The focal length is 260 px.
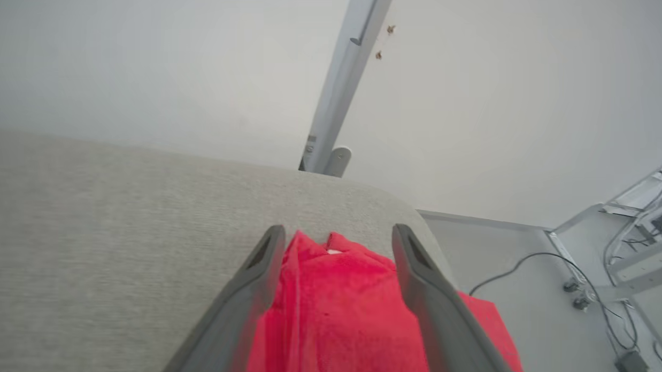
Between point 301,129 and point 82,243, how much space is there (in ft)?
1.17

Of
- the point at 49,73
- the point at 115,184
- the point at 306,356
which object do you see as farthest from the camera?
the point at 49,73

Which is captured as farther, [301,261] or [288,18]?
[288,18]

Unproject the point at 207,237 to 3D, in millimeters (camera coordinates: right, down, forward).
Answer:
(-107, 45, 228)

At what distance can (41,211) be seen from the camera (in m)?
0.19

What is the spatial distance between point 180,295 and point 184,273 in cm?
1.7

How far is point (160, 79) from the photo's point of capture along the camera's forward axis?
14.29 inches

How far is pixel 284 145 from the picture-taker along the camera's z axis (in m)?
0.50

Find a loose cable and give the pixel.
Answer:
(541, 254)

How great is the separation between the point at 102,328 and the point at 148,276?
0.132 feet

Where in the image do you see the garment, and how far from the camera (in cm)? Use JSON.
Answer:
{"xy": [337, 304], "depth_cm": 18.5}

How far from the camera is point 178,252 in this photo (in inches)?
8.27

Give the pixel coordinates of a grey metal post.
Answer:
[343, 91]

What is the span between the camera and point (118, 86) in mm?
356

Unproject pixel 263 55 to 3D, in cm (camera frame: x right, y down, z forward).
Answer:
(-9.6, -18.7, 37.4)

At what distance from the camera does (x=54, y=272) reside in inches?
6.66

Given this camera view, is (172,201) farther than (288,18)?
No

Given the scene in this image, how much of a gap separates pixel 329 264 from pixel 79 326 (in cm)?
16.6

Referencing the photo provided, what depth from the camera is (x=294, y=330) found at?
0.17 metres

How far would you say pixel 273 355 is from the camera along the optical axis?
160mm
